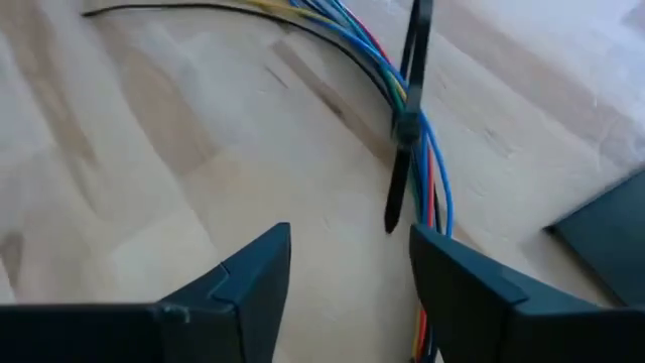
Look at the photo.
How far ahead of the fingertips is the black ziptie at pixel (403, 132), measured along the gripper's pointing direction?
about 2.5 in
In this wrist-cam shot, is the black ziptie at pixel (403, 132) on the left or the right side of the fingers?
right
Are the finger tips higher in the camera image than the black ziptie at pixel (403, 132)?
no
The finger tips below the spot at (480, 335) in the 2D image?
no
